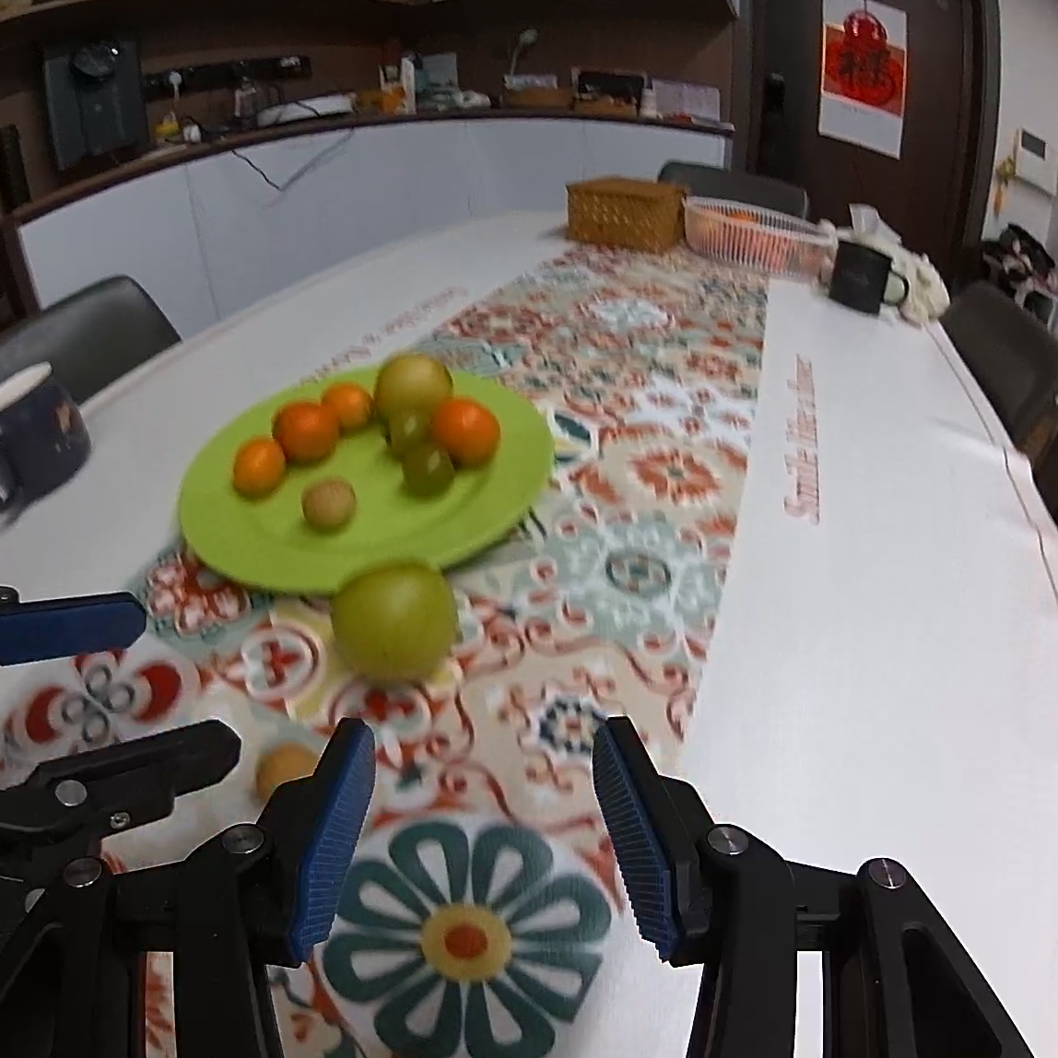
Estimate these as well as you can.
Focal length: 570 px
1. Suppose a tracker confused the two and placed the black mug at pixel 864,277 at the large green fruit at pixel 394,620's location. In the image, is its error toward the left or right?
left
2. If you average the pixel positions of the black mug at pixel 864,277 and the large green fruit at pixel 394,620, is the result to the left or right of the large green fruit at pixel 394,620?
right
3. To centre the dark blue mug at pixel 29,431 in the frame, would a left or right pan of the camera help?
left
